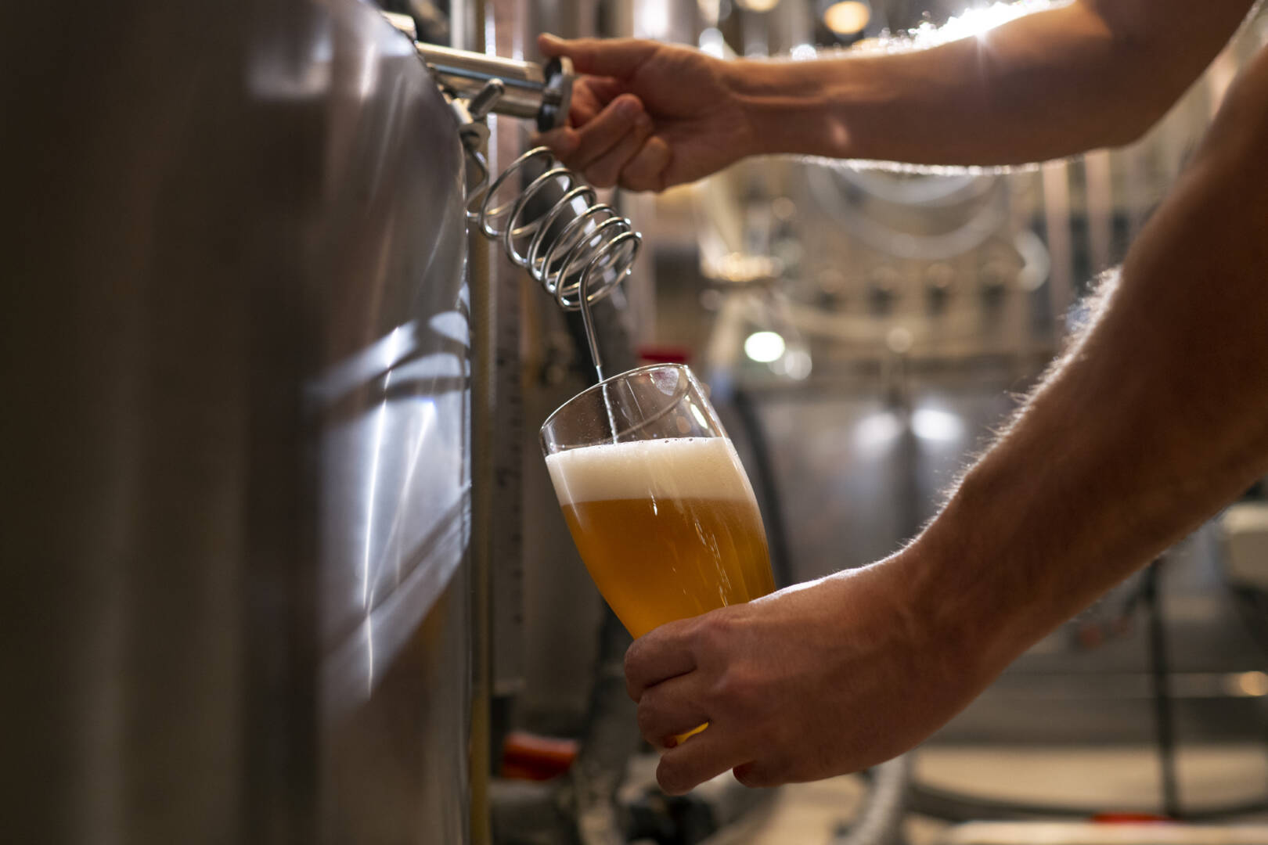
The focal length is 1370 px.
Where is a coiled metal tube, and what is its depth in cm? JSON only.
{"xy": [560, 233], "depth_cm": 65.4}
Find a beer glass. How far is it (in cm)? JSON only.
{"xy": [656, 497], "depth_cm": 63.9}
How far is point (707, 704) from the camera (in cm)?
61.2
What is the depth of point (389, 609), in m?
0.538
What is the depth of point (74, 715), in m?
0.476
